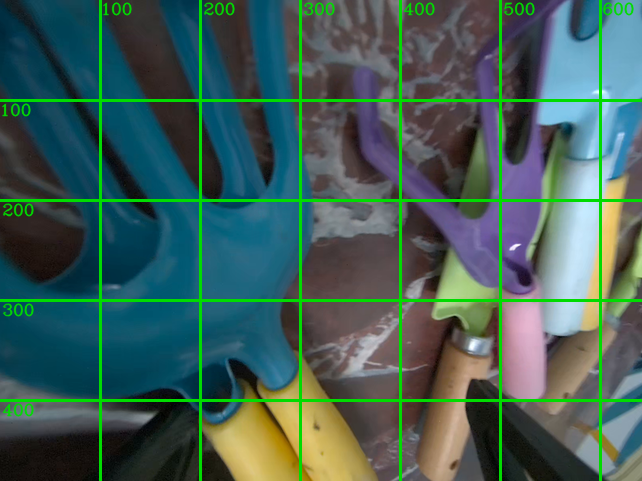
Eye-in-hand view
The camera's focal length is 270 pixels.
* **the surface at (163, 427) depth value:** 7.4 centimeters
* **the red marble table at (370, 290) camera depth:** 11.4 centimeters
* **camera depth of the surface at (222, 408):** 8.6 centimeters
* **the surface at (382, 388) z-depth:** 14.1 centimeters
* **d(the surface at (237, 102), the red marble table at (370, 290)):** 8.0 centimeters
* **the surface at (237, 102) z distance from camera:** 7.3 centimeters
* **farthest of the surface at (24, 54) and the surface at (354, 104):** the surface at (354, 104)
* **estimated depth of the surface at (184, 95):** 6.9 centimeters
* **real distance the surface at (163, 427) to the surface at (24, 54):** 8.4 centimeters
